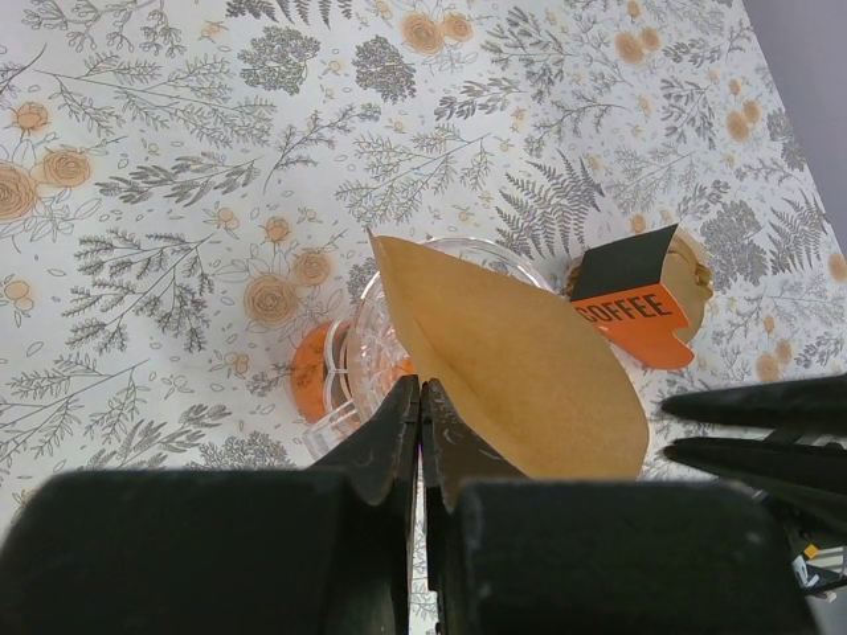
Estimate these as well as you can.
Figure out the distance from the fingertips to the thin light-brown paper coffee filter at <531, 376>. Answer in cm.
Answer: 3.5 centimetres
